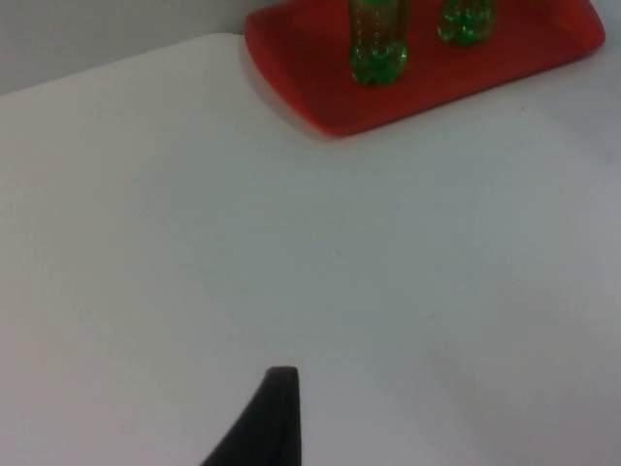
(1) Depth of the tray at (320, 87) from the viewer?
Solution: 651 millimetres.
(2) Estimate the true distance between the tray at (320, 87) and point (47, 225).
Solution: 312 millimetres.
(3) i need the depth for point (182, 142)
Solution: 616 millimetres.
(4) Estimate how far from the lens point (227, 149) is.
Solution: 603 millimetres.
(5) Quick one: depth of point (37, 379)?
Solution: 450 millimetres.
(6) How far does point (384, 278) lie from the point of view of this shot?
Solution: 489 millimetres.
